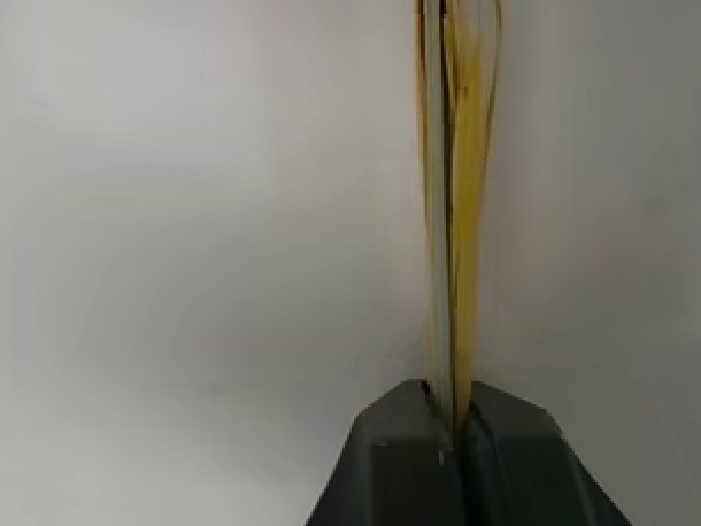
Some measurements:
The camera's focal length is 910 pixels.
The camera sees the spot at (483, 95) at a depth of 10.9 cm.
The camera sees the spot at (669, 182) at a depth of 11.1 cm.
The camera sees the spot at (433, 524) at a depth of 6.7 cm.
The camera sees the spot at (86, 182) at a depth of 11.4 cm.
The camera sees the spot at (139, 288) at a depth of 11.2 cm.
The camera sees the spot at (674, 302) at a depth of 11.0 cm.
The spot at (605, 322) lies at roughly 10.9 cm from the camera.
